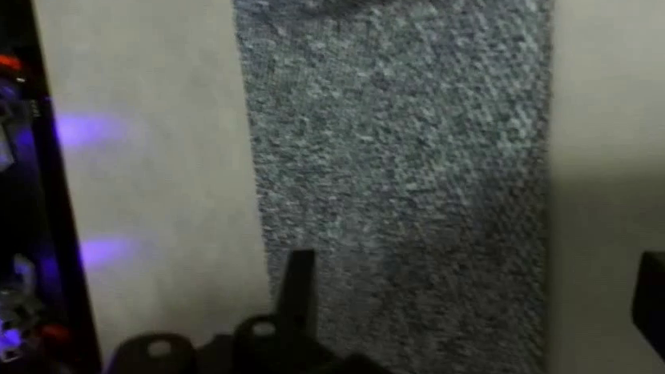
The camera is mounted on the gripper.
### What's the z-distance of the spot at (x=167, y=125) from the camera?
Close to 36.2 cm.

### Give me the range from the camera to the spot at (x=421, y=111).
It's roughly 22.5 cm from the lens.

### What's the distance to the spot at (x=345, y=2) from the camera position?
Roughly 22.8 cm from the viewpoint.

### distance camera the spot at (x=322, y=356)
10.7 cm or so.

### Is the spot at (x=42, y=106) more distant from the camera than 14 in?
yes

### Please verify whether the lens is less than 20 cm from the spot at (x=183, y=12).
no

